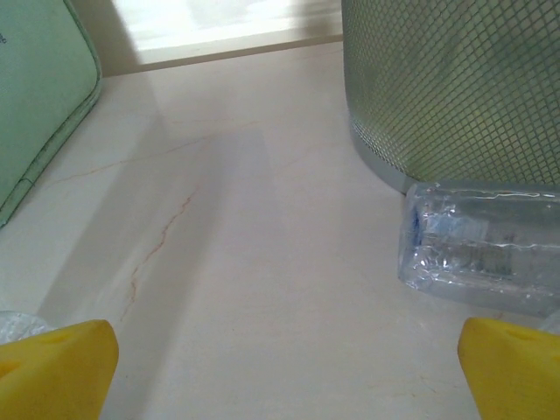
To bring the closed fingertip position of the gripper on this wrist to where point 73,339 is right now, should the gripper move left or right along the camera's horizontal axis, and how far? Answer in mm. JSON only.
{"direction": "left", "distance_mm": 50}

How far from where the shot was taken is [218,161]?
0.265 meters

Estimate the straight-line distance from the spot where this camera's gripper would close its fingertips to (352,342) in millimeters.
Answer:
77

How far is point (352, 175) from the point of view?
0.234 metres

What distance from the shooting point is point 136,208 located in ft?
0.790

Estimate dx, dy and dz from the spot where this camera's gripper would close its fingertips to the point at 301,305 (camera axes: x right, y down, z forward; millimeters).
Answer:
(9, 14, 81)

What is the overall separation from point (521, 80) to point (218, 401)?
0.594ft

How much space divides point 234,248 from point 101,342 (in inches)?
4.69

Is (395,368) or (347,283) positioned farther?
(347,283)

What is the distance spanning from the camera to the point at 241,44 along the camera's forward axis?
16.26 inches

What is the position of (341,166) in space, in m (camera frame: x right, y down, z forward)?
(0.043, -0.030, 0.242)

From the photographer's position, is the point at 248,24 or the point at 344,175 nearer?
the point at 344,175

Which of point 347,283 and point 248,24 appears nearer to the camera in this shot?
point 347,283

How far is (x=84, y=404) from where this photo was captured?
8.1cm

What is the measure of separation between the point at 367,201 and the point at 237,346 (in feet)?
0.377

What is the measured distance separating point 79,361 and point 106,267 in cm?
14.3

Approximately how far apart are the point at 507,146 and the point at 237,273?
0.483 ft

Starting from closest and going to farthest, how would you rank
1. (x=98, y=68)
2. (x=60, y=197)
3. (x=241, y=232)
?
(x=241, y=232), (x=60, y=197), (x=98, y=68)

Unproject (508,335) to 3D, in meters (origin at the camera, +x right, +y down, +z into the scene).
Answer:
(0.052, 0.029, 0.077)

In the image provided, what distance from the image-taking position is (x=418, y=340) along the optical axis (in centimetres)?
15.5

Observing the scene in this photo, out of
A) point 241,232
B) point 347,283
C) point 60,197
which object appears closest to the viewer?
point 347,283

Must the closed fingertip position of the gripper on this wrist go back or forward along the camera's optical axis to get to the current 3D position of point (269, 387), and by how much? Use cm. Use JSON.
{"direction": "forward", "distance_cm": 5.7}

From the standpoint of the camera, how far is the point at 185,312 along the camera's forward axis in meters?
0.181

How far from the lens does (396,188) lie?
0.217 meters

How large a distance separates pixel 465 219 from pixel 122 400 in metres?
0.170

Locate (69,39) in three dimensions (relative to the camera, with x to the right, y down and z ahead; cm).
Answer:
(-20.4, -16.4, 32.9)

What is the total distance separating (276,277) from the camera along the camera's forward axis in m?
0.188
